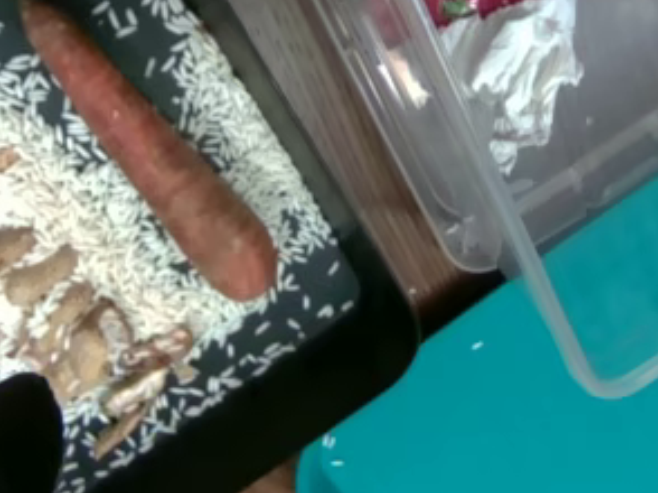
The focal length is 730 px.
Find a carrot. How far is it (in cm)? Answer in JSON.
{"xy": [215, 229], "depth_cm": 24.6}
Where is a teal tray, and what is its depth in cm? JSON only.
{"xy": [489, 464], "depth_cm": 37.6}
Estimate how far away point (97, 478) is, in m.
0.289
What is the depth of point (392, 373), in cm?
29.8
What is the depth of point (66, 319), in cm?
25.4
